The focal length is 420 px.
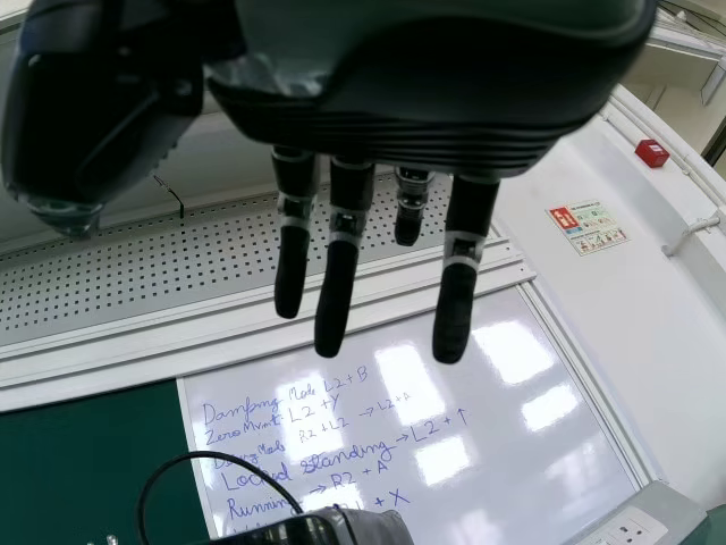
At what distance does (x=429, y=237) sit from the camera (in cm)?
125.2

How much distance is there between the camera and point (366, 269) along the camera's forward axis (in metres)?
1.145

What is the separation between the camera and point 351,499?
2.543 feet

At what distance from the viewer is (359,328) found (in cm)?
102.1
